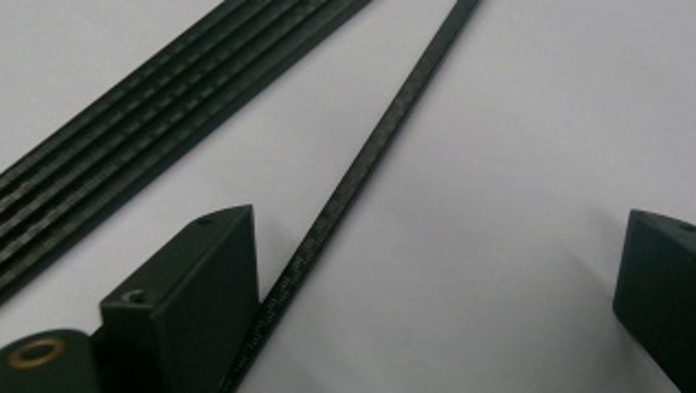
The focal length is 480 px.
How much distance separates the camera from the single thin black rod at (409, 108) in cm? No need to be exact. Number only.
12
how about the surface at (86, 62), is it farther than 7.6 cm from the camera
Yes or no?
Yes
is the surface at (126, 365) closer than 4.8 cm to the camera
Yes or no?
No
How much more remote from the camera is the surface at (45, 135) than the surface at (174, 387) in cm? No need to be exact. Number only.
6
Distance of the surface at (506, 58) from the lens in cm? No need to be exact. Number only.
13
